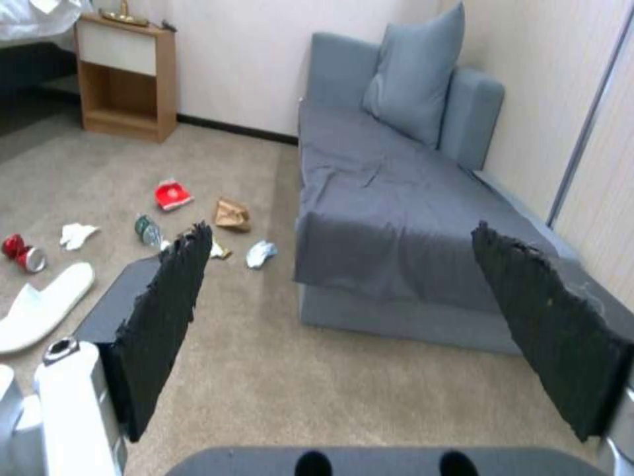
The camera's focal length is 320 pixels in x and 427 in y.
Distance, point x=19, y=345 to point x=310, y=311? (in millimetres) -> 687 millimetres
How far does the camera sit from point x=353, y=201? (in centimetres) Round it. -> 86 centimetres
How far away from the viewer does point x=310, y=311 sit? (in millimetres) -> 960 millimetres
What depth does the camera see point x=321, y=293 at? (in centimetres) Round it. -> 93 centimetres
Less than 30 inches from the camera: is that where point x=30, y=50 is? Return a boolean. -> false
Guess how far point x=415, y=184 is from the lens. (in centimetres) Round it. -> 108 centimetres
